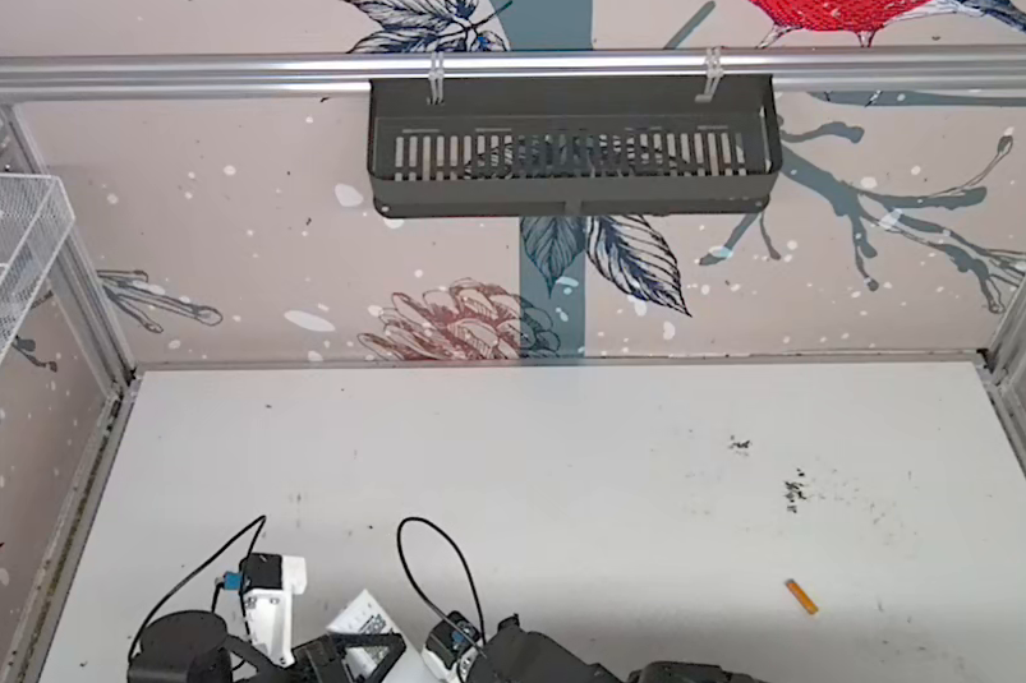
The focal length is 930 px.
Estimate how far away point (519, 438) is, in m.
1.184
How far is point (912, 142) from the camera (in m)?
1.051
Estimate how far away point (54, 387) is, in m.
1.159
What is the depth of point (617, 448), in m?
1.151
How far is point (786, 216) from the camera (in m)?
1.139
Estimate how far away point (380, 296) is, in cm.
122.5
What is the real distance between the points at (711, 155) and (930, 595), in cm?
53.2
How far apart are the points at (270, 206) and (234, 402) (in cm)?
27.0
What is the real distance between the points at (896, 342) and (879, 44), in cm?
43.6
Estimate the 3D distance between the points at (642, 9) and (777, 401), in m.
0.520
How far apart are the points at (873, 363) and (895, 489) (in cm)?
24.0
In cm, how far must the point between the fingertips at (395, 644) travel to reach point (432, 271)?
56.1
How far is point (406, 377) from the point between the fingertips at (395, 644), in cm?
56.3
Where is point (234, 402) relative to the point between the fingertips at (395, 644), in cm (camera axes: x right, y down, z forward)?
-27.0, -22.5, 44.3
